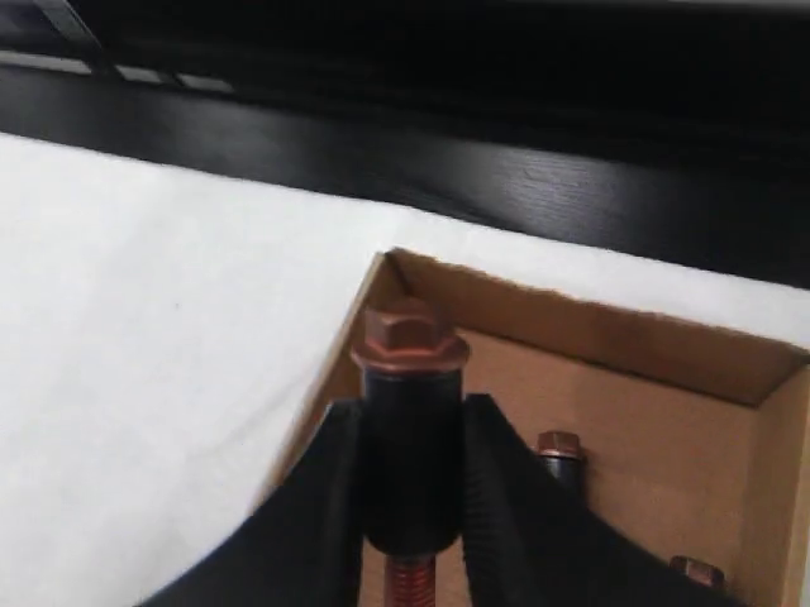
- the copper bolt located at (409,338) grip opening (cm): 1.6
